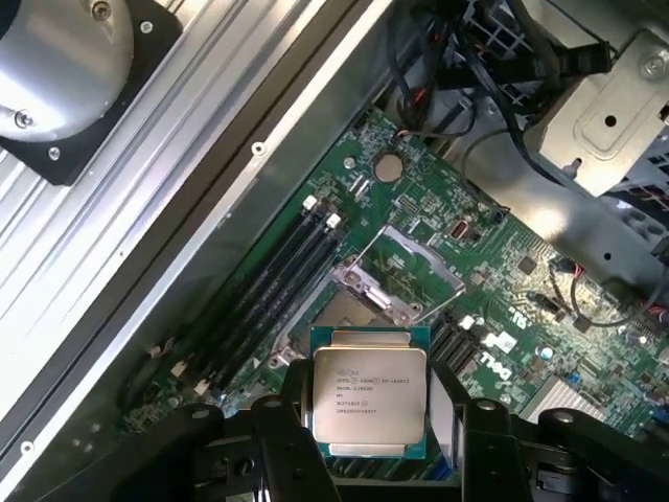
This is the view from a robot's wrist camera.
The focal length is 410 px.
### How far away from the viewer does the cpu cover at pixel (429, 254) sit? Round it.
About 0.29 m

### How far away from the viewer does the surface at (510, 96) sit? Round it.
About 0.28 m

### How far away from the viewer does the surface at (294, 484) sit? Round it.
About 0.07 m

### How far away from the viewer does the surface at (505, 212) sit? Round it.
About 0.27 m

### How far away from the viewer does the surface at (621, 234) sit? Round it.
About 0.31 m

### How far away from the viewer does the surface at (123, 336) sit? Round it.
About 0.15 m

